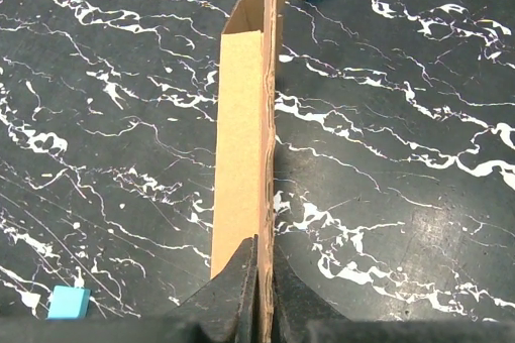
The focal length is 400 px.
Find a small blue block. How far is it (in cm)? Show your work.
Position in the image: (69, 302)
Endpoints: (50, 301), (86, 306)
Size in the image = √((86 - 50)² + (306 - 301)²) = 36 px
True size ≈ 3.2 cm
Distance from the camera = focal length × true size / size in the image = 400 × 3.2 / 36 = 35.6 cm
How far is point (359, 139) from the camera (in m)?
0.396
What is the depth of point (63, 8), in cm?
45.4
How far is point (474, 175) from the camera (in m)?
0.381
